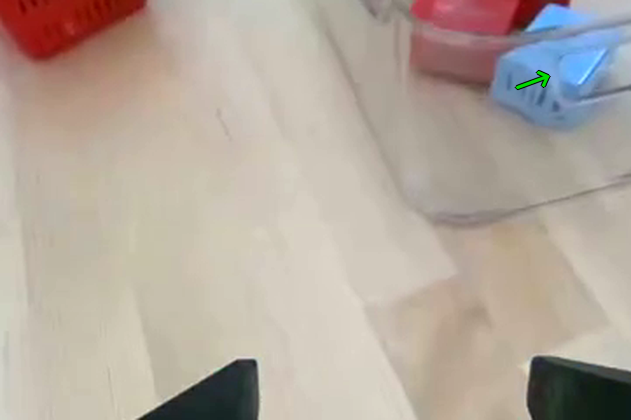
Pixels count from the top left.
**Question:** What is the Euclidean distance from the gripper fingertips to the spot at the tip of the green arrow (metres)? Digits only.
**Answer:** 0.231

